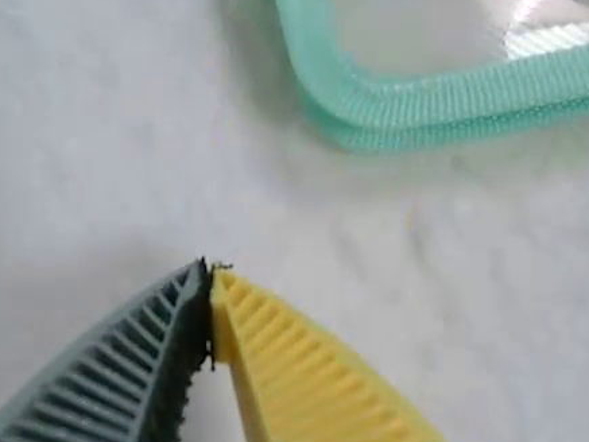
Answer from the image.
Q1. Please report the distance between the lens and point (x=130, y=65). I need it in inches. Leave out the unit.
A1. 6.7

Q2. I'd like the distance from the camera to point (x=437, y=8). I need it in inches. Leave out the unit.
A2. 6.9

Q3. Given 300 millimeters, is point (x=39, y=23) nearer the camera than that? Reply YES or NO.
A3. YES.

